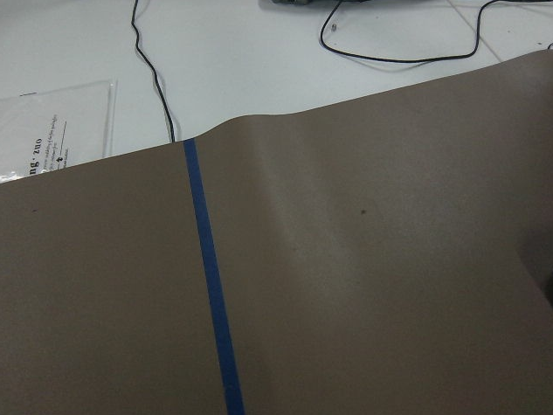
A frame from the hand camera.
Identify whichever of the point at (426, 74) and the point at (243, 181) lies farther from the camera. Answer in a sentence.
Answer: The point at (426, 74) is deeper.
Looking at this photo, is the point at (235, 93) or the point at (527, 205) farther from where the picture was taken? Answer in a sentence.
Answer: That's the point at (235, 93).
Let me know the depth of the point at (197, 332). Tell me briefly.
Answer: Maybe 0.268 meters.
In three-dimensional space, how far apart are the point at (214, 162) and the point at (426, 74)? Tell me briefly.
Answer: Approximately 0.344 meters.
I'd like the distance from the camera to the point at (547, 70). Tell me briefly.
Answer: Approximately 0.370 meters.
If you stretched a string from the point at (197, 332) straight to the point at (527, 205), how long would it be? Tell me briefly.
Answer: approx 0.254 meters
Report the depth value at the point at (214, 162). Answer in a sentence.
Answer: The point at (214, 162) sits about 0.343 meters away.
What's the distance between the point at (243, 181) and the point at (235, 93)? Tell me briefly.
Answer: roughly 0.251 meters
